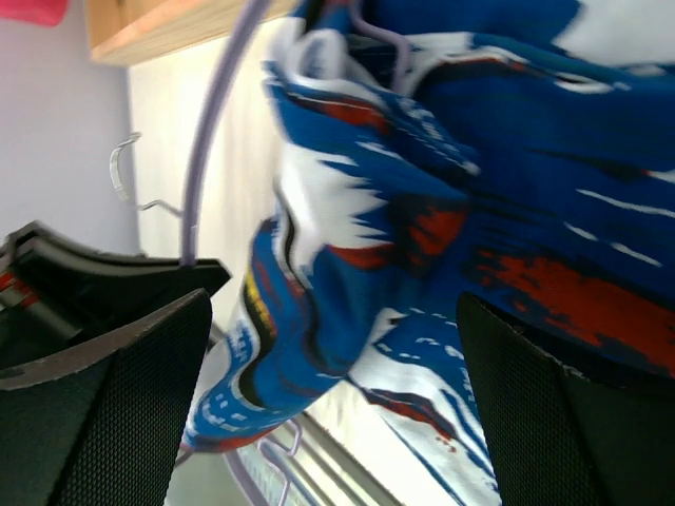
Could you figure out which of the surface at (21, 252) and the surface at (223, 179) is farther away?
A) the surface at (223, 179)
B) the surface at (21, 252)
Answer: A)
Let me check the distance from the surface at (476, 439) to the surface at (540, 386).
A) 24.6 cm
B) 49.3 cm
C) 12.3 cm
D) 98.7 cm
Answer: C)
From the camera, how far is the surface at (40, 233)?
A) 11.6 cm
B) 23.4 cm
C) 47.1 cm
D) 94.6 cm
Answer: B)
